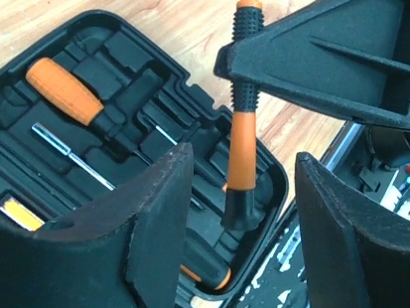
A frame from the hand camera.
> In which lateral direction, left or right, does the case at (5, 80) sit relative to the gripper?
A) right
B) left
B)
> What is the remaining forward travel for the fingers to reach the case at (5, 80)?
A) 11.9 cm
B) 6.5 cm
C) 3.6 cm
A)
